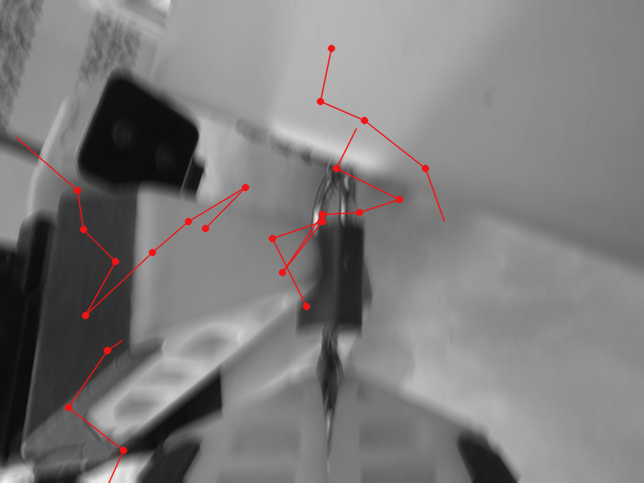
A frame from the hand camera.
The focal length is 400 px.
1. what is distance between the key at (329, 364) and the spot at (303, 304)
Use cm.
Straight line: 1.5 centimeters.
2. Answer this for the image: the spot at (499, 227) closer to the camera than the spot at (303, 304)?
nope
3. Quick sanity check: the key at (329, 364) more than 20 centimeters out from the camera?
nope
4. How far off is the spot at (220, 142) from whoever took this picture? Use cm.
The camera is 33.2 centimeters from the spot at (220, 142).
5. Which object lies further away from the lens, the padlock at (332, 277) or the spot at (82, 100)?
I think the spot at (82, 100).
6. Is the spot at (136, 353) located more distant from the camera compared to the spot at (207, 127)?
nope
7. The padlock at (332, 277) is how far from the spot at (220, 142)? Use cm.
They're about 27.8 centimeters apart.
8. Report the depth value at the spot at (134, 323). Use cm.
The spot at (134, 323) sits about 7.1 centimeters away.
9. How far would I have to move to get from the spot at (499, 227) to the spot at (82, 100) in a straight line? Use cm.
They're about 14.9 centimeters apart.
